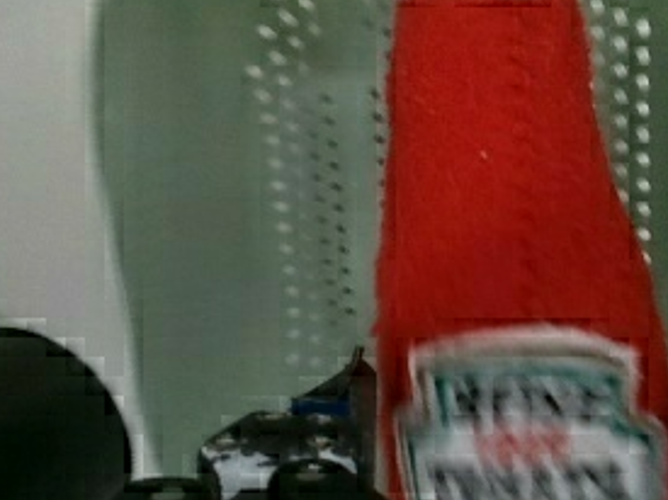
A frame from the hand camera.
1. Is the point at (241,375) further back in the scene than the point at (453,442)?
Yes
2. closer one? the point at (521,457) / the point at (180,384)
The point at (521,457)
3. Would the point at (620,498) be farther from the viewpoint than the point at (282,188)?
No
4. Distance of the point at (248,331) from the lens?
~0.253 m
